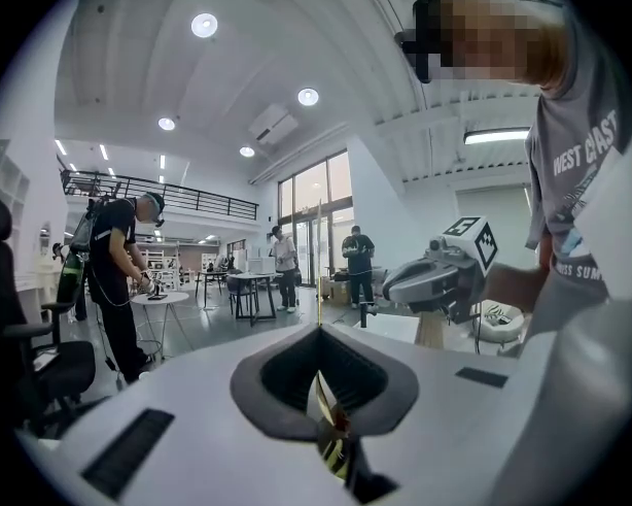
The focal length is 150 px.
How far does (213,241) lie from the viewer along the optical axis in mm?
7579

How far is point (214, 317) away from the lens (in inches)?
90.09

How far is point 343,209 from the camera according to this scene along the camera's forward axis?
4.48 meters

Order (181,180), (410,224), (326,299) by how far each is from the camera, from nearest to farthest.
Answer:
1. (410,224)
2. (326,299)
3. (181,180)

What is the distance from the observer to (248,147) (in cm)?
450.6

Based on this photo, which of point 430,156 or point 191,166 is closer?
point 430,156

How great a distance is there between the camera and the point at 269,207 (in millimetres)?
6225

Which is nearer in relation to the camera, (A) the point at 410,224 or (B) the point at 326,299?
(A) the point at 410,224

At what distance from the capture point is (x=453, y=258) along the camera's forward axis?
0.16m

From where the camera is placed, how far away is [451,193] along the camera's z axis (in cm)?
246.3

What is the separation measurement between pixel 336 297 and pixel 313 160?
4664 mm

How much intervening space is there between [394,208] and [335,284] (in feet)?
7.20

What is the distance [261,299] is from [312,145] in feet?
15.44

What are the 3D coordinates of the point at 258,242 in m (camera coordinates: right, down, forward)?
(-2.497, -0.448, 6.570)

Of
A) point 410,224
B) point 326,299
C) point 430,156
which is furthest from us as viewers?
point 326,299

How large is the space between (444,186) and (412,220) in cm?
101.1

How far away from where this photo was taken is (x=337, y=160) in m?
4.59

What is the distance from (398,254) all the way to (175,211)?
660.6cm

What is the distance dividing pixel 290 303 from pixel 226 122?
18.876ft

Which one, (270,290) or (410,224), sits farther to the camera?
(410,224)

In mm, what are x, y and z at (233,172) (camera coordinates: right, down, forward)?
(-3489, -3372, 5670)

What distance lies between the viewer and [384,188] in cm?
333.6

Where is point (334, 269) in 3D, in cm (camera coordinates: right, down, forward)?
(54.5, 50.1, 467.1)
